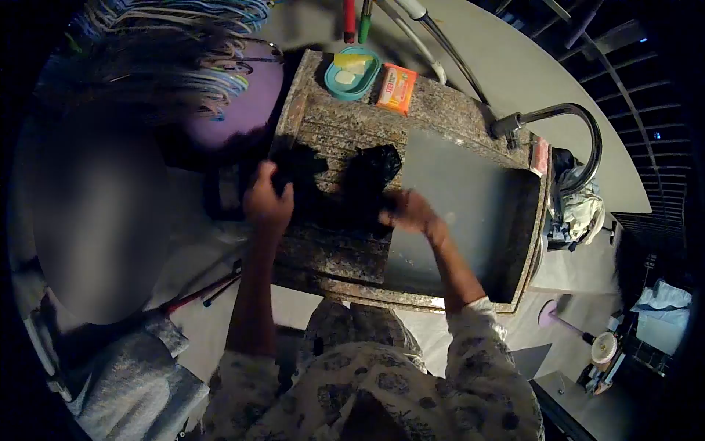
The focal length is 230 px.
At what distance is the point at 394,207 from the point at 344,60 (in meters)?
0.384

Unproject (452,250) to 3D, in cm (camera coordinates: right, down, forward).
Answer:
(17.5, 4.8, 37.6)

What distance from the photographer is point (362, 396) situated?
230 mm

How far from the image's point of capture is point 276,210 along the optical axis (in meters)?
0.347

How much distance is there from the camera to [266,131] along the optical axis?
20.77 inches

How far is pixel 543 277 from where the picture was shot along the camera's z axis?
103.2cm

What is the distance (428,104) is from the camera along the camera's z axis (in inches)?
19.43

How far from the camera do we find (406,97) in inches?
18.24

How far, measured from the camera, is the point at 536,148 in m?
0.511

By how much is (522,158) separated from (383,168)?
0.438m

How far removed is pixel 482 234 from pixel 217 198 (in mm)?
853

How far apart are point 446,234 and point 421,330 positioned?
4.735 feet

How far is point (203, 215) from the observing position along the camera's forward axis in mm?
563

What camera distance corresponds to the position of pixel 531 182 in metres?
0.631

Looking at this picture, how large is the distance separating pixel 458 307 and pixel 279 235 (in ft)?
1.105

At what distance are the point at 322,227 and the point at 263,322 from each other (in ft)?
0.930

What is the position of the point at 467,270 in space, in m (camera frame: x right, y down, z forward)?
(0.202, 0.085, 0.366)

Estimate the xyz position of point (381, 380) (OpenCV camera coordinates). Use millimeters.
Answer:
(38, 220, 259)
